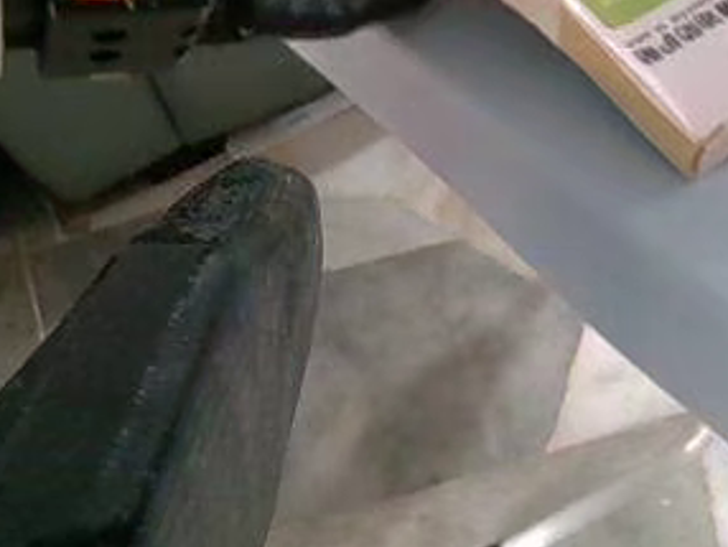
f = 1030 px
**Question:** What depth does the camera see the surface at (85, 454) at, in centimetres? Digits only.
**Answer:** 6.3

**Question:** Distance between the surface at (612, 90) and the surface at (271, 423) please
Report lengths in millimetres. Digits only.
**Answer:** 142

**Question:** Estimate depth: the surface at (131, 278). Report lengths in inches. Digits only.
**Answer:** 3.0

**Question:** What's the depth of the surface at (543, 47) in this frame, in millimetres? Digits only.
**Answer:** 243

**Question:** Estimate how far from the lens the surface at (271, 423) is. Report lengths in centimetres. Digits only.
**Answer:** 8.5

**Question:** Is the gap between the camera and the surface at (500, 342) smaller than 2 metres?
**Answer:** Yes

